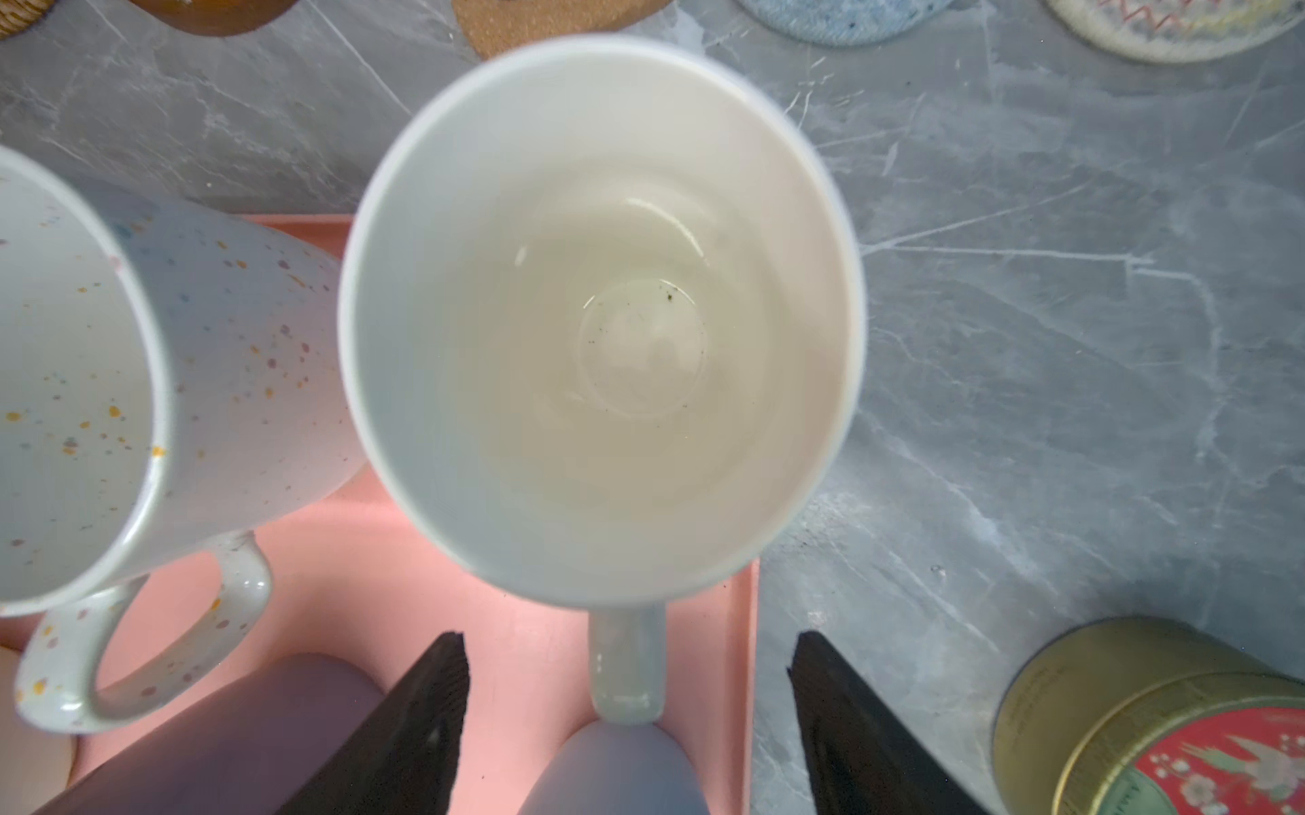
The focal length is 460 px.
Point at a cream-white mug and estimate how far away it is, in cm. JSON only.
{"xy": [179, 428], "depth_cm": 8.8}
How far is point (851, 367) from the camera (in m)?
0.067
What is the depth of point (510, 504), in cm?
8.8
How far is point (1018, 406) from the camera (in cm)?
16.4
